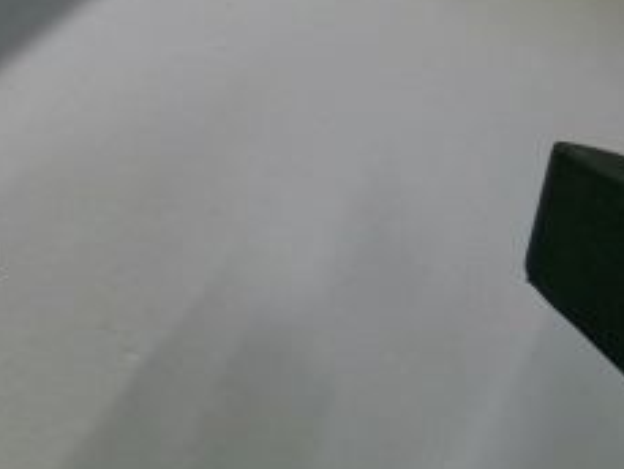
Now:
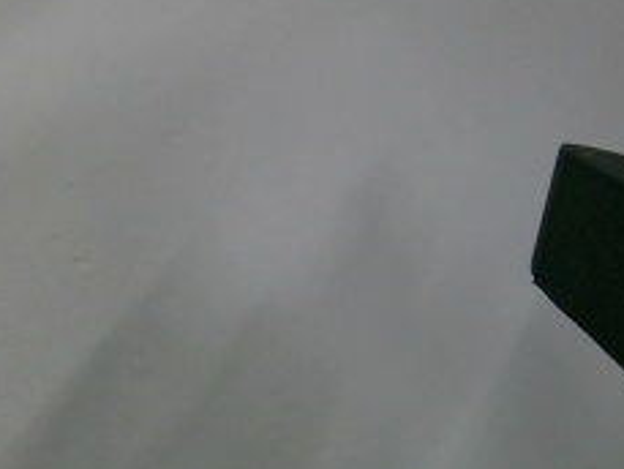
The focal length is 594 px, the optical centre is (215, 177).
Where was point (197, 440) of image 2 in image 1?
out of view
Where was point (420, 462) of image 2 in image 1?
out of view
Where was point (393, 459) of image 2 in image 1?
out of view
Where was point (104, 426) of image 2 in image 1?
out of view
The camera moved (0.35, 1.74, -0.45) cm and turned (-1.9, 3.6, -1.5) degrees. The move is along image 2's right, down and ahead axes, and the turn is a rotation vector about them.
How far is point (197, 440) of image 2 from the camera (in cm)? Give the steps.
In image 1: out of view, so can't triangulate
Estimated depth ≈ 12.2 cm
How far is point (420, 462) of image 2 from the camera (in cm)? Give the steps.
In image 1: out of view, so can't triangulate
Estimated depth ≈ 11.9 cm
